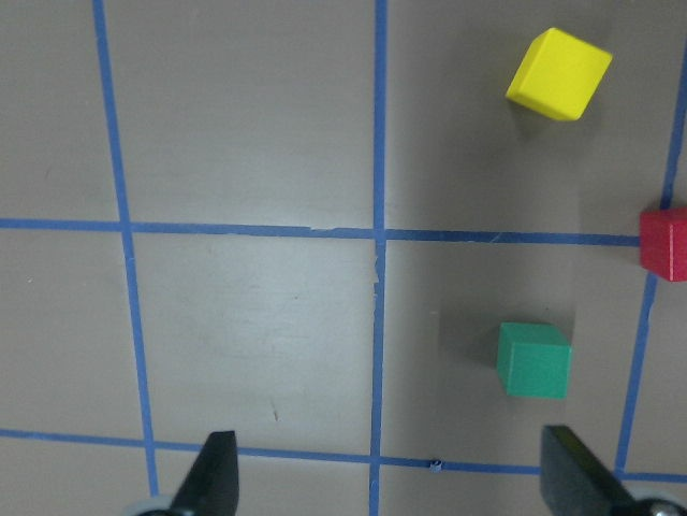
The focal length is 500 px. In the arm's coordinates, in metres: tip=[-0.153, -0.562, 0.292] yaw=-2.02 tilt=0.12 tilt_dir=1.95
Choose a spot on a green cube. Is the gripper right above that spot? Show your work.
Green cube: at (535, 354)
Going straight down, the gripper lands at: (389, 256)
Gap right in the image: about 0.120 m
Gap up in the image: about -0.074 m
Image right, in the arm's axes = (cos(yaw), sin(yaw)) = (cos(-2.02), sin(-2.02)) = (-0.434, -0.901)
Image up, in the arm's axes = (-sin(yaw), cos(yaw)) = (0.901, -0.434)
Move = gap right * image right + gap up * image up = 0.120 * (-0.434, -0.901) + (-0.074) * (0.901, -0.434) = (-0.119, -0.076) m
New position = tip + move = (-0.153, -0.562) + (-0.119, -0.076) = (-0.272, -0.638) m
Length of the move = sqrt((-0.119)^2 + (-0.076)^2) = 0.141 m
Lined up (within 0.02 m)? 0.141 >= 0.02, so no
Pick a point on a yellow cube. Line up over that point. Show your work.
Yellow cube: at (561, 70)
Going straight down, the gripper lands at: (389, 256)
Gap right in the image: about 0.123 m
Gap up in the image: about 0.146 m
Image right, in the arm's axes = (cos(yaw), sin(yaw)) = (cos(-2.02), sin(-2.02)) = (-0.434, -0.901)
Image up, in the arm's axes = (-sin(yaw), cos(yaw)) = (0.901, -0.434)
Move = gap right * image right + gap up * image up = 0.123 * (-0.434, -0.901) + 0.146 * (0.901, -0.434) = (0.078, -0.174) m
New position = tip + move = (-0.153, -0.562) + (0.078, -0.174) = (-0.075, -0.736) m
Length of the move = sqrt(0.078^2 + (-0.174)^2) = 0.191 m
Lined up to begin with (within 0.02 m)? 0.191 >= 0.02, so no
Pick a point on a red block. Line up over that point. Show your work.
Red block: at (661, 228)
Going straight down, the gripper lands at: (389, 256)
Gap right in the image: about 0.214 m
Gap up in the image: about 0.029 m
Image right, in the arm's axes = (cos(yaw), sin(yaw)) = (cos(-2.02), sin(-2.02)) = (-0.434, -0.901)
Image up, in the arm's axes = (-sin(yaw), cos(yaw)) = (0.901, -0.434)
Move = gap right * image right + gap up * image up = 0.214 * (-0.434, -0.901) + 0.029 * (0.901, -0.434) = (-0.067, -0.205) m
New position = tip + move = (-0.153, -0.562) + (-0.067, -0.205) = (-0.220, -0.767) m
Length of the move = sqrt((-0.067)^2 + (-0.205)^2) = 0.216 m
Lined up to begin with (within 0.02 m)? 0.216 >= 0.02, so no
